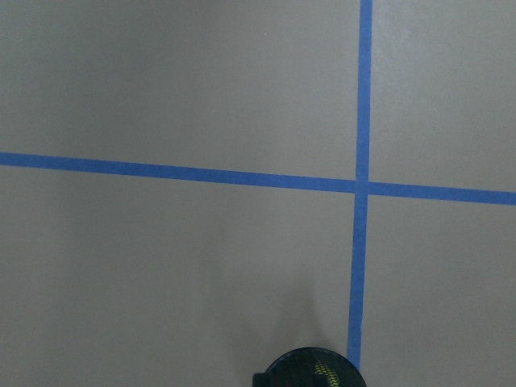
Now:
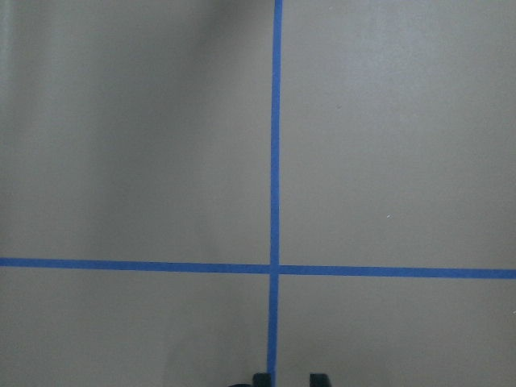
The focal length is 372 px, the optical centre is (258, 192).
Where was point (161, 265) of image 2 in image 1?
[195, 173]
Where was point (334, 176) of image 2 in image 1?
[448, 66]
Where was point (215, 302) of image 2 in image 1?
[273, 230]
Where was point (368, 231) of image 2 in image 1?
[493, 144]
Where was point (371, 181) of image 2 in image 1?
[498, 77]
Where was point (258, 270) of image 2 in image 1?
[337, 188]
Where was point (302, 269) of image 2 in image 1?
[400, 190]
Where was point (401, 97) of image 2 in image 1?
out of view
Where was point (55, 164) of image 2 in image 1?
[42, 20]
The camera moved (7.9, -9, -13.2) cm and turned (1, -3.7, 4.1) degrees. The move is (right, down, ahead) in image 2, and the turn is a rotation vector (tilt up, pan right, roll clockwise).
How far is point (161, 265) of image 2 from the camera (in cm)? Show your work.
Same point in image 1: (195, 173)
Lens distortion: small
Corrected for the turn = (195, 173) rotated by (-1, 3.7, -4.1) degrees = (219, 183)
Disparity in y = 183 - 265 = -82 px
Pixels from centre = 183 - 192 = -9 px
Depth = (focal length · move down - pixels from centre · move ahead) / disparity = (372 · (-9) - (-9) · (-13.2)) / (-82) = (-3348 - 118.8) / (-82) = -3466.8 / (-82) = 42.3 cm
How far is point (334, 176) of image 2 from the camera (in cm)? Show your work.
Same point in image 1: (448, 66)
Lens distortion: small
Corrected for the turn = (448, 66) rotated by (-1, 3.7, -4.1) degrees = (468, 54)
Disparity in x = 468 - 334 = 134 px
Pixels from centre = 468 - 258 = 210 px
Depth = (focal length · move right - pixels from centre · move ahead) / disparity = (372 · 7.9 - 210 · (-13.2)) / 134 = (2938.8 - (-2772)) / 134 = 5710.8 / 134 = 42.6 cm
